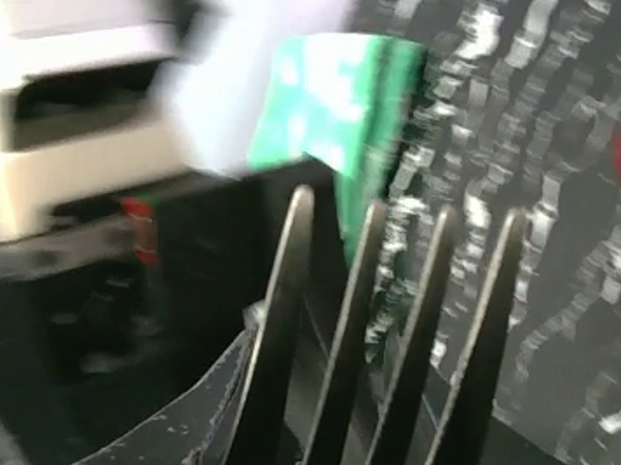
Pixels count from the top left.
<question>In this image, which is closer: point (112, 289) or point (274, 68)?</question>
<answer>point (112, 289)</answer>
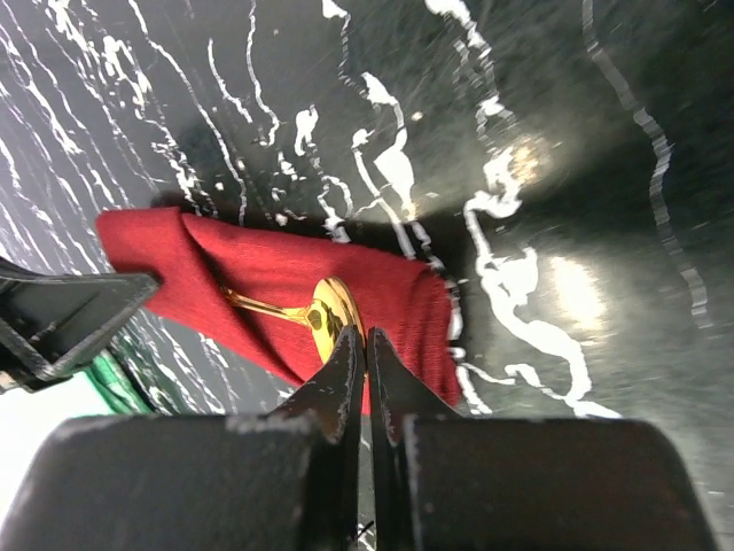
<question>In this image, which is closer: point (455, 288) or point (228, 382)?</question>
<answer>point (455, 288)</answer>
